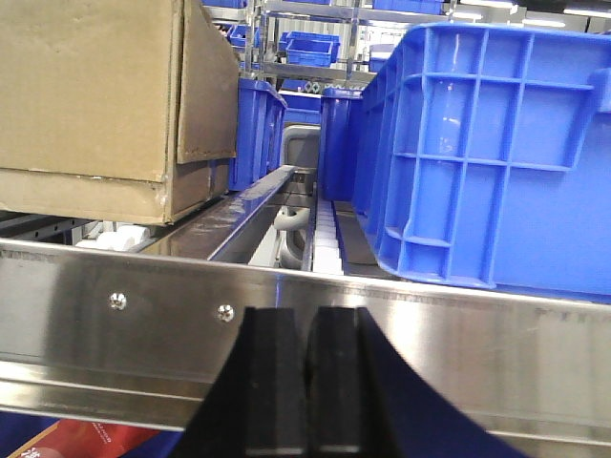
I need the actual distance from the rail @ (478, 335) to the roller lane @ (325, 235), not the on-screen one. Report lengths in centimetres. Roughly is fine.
25 cm
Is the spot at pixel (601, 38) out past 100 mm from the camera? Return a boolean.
true
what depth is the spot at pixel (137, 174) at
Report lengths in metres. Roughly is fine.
0.39 m
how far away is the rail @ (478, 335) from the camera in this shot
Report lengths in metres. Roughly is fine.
0.25 m
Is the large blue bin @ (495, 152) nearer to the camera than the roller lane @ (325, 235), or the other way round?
the large blue bin
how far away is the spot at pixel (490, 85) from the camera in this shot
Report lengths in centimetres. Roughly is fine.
28 cm
